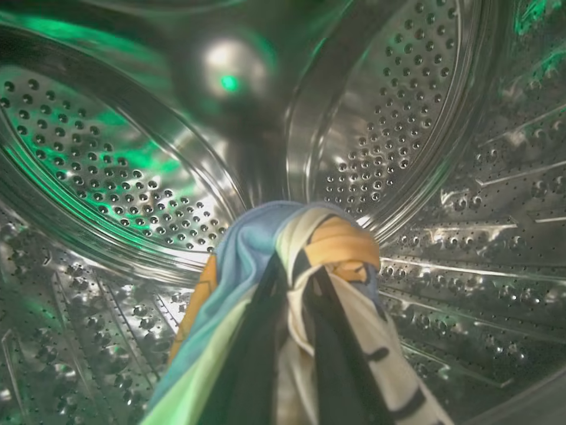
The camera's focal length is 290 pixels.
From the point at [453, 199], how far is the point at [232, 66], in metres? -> Measured in 3D, the distance from the point at [453, 199] to the point at [232, 66] is 0.250 m.
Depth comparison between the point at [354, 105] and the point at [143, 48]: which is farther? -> Comparing how far the point at [354, 105] and the point at [143, 48] are from the camera, the farther is the point at [354, 105].
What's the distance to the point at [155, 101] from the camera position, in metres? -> From where the picture was taken, the point at [155, 101] is about 0.278 m away.
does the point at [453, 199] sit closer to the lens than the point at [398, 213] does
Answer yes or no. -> yes
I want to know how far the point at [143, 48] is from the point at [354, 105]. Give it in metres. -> The vector from the point at [143, 48] to the point at [354, 105] has a length of 0.197 m.
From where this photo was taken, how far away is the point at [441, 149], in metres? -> The z-distance from the camera to the point at [441, 149] is 0.301 m.
